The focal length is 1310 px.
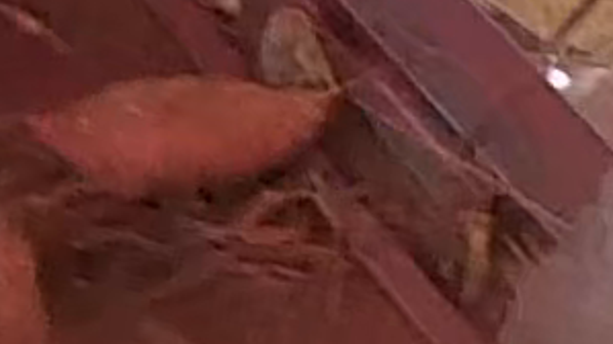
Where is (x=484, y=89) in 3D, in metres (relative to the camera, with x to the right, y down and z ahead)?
(0.077, -0.036, 0.565)

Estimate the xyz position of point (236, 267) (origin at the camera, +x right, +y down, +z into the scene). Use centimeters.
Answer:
(-3.0, 4.1, 56.6)

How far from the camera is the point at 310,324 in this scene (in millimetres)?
554

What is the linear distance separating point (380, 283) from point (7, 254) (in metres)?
0.156

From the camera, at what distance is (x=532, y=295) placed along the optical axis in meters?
0.381

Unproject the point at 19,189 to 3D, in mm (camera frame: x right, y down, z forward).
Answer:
(-126, 7, 578)

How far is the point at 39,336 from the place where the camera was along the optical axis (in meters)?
0.513

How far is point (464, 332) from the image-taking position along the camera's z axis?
551mm

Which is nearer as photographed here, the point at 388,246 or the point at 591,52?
the point at 388,246

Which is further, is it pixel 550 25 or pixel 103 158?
pixel 550 25

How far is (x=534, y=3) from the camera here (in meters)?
1.461

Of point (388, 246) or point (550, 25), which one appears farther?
point (550, 25)

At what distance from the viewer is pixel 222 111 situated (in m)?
0.557

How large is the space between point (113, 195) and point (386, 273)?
123 millimetres

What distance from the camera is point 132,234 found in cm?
56.7

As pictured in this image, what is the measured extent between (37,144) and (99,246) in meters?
0.057

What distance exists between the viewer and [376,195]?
22.74 inches

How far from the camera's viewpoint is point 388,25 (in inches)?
22.82

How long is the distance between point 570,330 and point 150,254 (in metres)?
0.242

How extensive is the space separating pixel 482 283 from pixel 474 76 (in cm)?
8.9

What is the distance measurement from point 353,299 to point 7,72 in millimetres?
196
